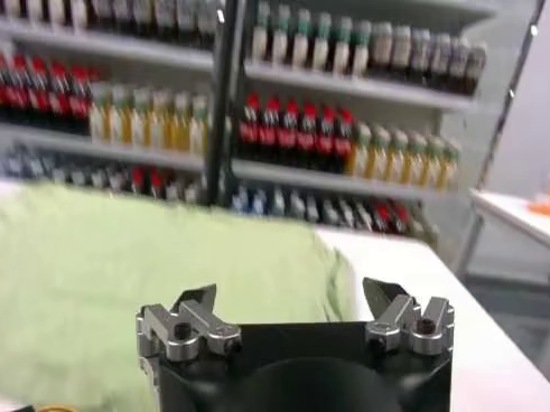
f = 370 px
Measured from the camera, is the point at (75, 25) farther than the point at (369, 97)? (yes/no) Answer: No
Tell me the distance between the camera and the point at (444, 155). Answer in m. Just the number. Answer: 1.32
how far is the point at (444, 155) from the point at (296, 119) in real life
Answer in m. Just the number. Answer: 0.55
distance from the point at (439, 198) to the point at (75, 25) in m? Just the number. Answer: 1.34
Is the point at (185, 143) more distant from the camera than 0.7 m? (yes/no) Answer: Yes
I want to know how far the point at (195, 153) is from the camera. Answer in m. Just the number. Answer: 1.26
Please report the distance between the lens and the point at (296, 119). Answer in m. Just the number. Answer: 1.24
